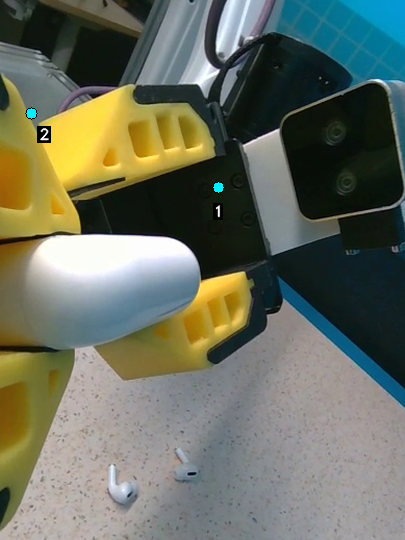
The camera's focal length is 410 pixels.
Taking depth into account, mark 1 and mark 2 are 684 millimetres apart.
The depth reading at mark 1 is 172 millimetres.
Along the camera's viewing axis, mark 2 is 732 millimetres out.
